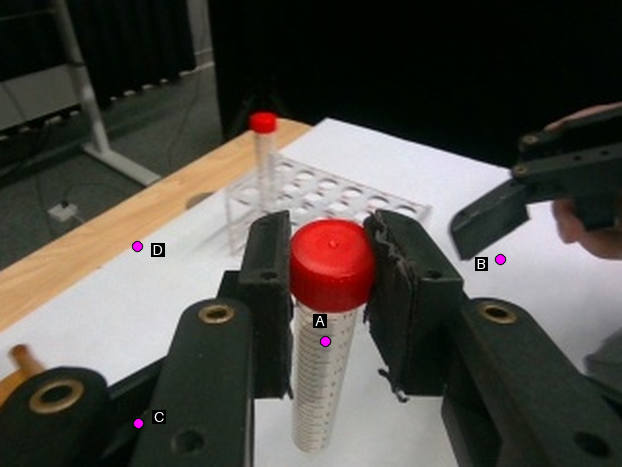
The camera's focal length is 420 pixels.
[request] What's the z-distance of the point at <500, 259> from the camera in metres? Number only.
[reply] 0.403
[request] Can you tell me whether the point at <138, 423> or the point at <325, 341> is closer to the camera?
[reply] point at <138, 423>
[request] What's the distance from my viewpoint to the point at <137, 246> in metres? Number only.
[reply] 0.404
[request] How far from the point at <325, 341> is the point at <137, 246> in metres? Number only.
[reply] 0.353
